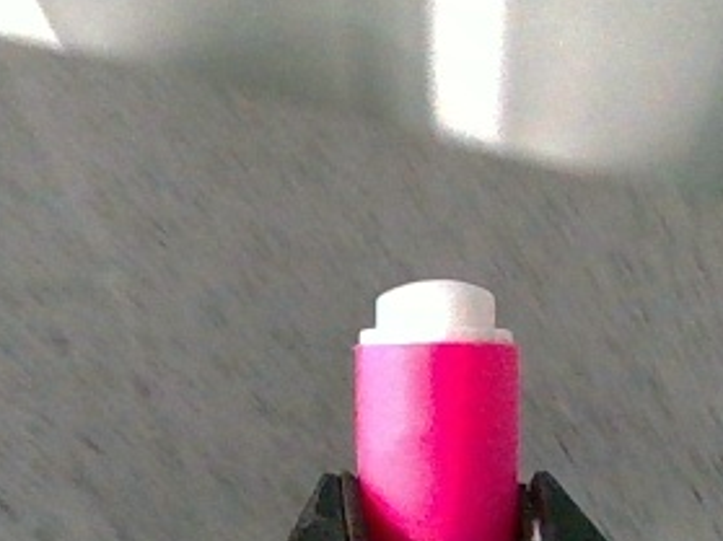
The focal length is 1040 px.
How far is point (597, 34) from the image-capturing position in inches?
12.69

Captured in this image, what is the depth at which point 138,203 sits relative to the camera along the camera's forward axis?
1.356ft

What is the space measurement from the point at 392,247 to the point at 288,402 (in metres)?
0.070

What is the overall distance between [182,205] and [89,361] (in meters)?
0.075

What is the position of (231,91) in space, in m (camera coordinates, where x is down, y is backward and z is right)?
(-0.076, -0.440, -0.056)

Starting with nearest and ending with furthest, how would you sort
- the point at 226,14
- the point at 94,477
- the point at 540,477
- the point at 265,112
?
the point at 540,477 < the point at 94,477 < the point at 226,14 < the point at 265,112

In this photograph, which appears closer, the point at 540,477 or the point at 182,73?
the point at 540,477

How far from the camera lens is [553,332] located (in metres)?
0.356

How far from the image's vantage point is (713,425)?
0.332m

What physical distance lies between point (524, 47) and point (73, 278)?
0.190m

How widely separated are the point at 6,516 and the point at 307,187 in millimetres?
164

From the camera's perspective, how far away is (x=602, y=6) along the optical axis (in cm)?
31.3

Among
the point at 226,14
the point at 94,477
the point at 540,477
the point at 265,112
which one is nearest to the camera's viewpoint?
the point at 540,477

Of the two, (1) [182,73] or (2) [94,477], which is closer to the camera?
(2) [94,477]

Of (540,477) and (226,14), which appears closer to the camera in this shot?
(540,477)

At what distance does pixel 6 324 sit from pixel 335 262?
0.415 feet

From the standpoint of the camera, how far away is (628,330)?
0.353 m

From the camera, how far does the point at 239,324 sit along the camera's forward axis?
37.5cm

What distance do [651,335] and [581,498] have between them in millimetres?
65

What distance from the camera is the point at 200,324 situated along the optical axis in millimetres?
377

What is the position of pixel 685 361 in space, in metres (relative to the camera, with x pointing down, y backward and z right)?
(0.030, -0.345, 0.107)

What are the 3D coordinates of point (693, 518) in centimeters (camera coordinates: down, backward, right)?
(7.5, -31.5, 10.0)

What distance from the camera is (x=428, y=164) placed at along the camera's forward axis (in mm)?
401
